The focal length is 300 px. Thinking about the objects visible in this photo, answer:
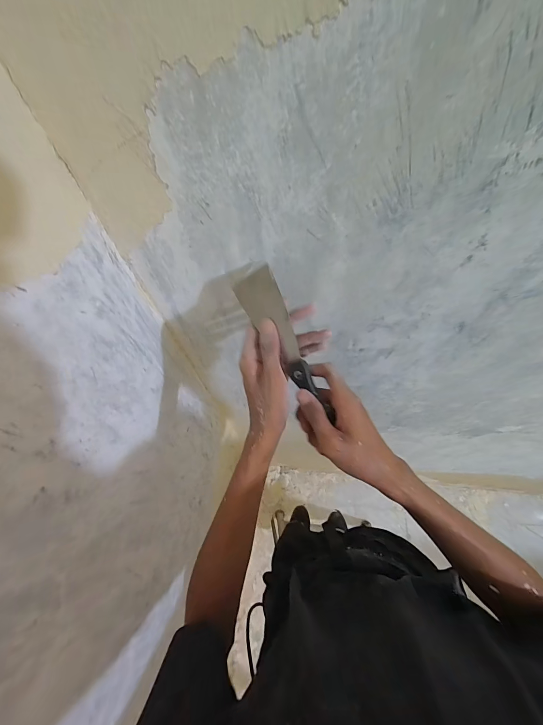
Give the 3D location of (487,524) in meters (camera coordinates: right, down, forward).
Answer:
(1.295, 0.970, 1.790)

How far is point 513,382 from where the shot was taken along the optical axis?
0.534 metres

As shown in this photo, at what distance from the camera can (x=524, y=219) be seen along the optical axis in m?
0.250

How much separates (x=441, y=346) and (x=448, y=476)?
1.733 meters

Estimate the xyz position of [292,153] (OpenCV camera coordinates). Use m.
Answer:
(0.015, -0.157, 0.224)

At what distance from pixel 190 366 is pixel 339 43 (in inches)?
19.61

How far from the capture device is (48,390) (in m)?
0.255

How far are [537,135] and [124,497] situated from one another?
526 millimetres

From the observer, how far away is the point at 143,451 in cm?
42.8

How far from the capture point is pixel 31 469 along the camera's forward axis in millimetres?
242

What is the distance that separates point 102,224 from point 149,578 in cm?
52.6

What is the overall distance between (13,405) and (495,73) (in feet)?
1.254

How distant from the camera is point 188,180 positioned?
250 millimetres

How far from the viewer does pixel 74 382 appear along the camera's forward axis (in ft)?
0.932

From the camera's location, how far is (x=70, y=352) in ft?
0.905

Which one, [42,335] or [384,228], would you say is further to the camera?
[384,228]

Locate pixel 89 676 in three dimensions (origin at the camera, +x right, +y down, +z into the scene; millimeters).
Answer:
(-209, 360, 342)

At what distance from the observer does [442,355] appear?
0.466 meters

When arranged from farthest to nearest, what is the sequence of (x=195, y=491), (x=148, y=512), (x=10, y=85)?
(x=195, y=491) > (x=148, y=512) > (x=10, y=85)

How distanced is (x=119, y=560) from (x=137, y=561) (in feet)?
0.190

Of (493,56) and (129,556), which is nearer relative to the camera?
(493,56)

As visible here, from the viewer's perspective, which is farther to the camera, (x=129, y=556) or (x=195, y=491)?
(x=195, y=491)

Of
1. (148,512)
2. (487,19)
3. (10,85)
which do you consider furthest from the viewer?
(148,512)
